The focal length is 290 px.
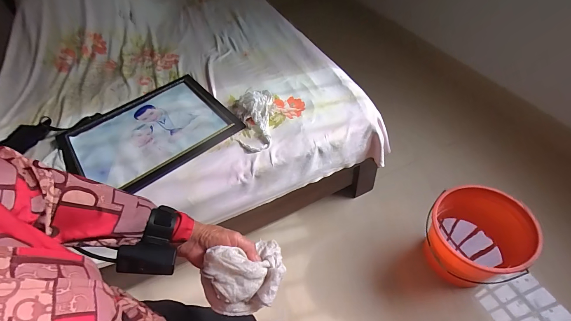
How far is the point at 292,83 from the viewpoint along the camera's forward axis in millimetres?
1179

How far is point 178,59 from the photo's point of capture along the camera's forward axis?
135.4 centimetres

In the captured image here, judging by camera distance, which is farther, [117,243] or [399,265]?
[399,265]

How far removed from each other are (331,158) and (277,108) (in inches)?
10.74

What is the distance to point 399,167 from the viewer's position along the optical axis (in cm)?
141.4

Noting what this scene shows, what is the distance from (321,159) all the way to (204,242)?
0.673m

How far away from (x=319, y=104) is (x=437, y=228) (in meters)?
0.613

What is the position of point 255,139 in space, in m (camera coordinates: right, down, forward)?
(-0.105, -0.074, 1.000)

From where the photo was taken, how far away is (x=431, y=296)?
1.064 meters

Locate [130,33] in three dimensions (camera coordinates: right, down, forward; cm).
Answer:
(-76.8, -62.7, 142.3)

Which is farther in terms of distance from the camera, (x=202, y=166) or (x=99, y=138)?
(x=99, y=138)

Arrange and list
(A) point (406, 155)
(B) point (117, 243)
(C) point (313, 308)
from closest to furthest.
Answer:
1. (B) point (117, 243)
2. (C) point (313, 308)
3. (A) point (406, 155)

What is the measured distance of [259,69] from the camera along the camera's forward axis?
1270 mm

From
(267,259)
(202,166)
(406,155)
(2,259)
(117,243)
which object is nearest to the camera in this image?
(2,259)

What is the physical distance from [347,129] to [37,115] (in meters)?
1.350

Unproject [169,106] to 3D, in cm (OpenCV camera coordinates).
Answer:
(-47.0, -21.8, 116.8)

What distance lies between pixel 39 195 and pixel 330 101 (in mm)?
952

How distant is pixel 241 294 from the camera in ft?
1.265

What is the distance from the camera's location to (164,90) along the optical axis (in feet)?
4.027

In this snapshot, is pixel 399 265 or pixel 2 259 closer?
pixel 2 259

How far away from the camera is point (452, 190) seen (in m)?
1.034

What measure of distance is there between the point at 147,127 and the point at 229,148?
37.1cm

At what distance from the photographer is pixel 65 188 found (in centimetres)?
33.8
